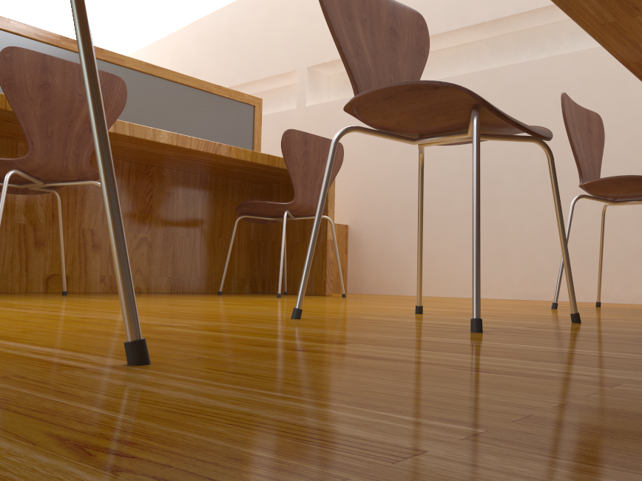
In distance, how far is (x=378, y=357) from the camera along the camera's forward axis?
0.60 m

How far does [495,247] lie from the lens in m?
3.35

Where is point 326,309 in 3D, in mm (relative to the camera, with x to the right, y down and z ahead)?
(14, 168, 1585)

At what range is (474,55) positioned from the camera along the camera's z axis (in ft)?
12.3

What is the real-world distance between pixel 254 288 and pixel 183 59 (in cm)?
260

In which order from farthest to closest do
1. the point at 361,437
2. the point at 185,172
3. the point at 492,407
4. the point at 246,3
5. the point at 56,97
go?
the point at 246,3 > the point at 185,172 > the point at 56,97 > the point at 492,407 > the point at 361,437

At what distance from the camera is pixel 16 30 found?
8.27 feet

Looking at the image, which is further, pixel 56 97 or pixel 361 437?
pixel 56 97

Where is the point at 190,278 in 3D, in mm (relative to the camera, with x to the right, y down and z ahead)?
(-602, 175, 3049)

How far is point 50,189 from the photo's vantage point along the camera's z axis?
7.13 feet

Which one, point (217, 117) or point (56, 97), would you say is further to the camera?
point (217, 117)

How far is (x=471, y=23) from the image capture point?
353cm

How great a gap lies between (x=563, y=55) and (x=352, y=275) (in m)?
1.69

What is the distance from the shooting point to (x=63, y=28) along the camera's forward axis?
22.2ft

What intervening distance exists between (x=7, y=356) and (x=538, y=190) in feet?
9.84

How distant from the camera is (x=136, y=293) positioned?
2730 millimetres

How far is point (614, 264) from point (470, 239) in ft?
2.45

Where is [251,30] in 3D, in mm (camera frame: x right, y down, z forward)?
(-489, -1488, 4695)

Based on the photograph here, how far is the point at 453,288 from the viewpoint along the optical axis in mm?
3497

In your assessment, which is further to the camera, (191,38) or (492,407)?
(191,38)

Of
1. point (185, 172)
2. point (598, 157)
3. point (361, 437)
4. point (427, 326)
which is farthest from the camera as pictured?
point (185, 172)

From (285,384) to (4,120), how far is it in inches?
79.2

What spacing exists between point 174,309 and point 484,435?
3.90 ft
